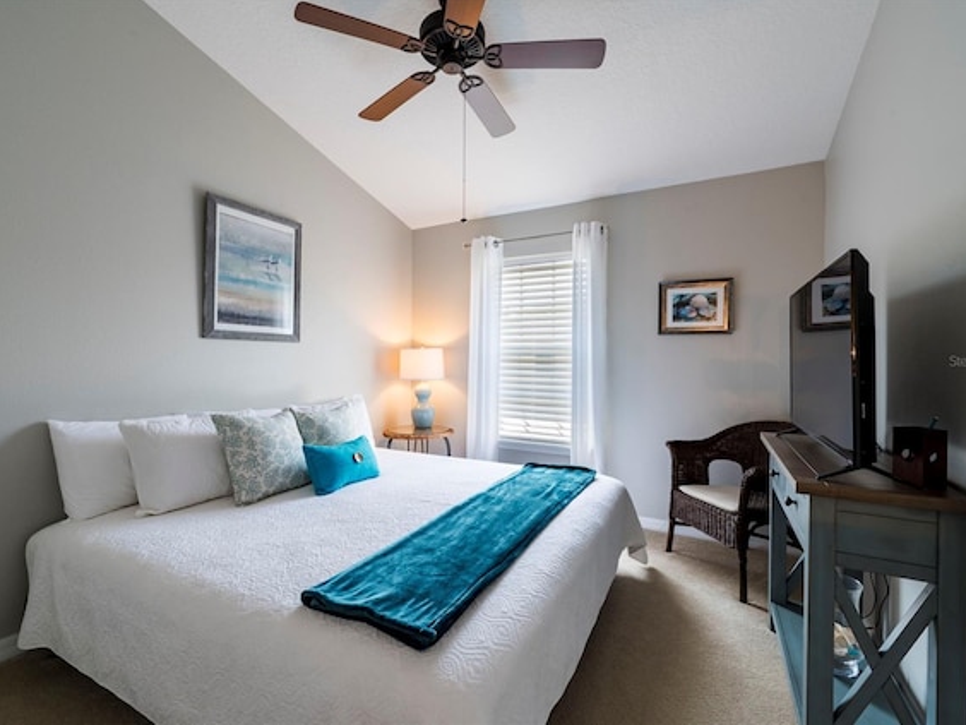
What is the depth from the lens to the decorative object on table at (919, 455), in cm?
117.4
